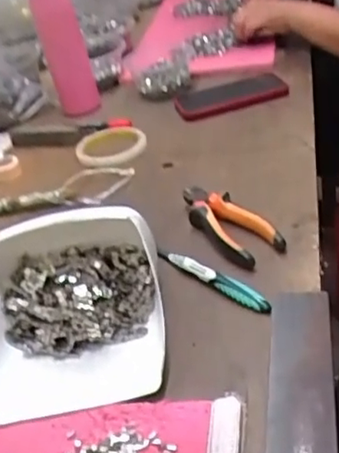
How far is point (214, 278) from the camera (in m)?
0.572
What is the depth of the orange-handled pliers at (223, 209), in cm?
64.5
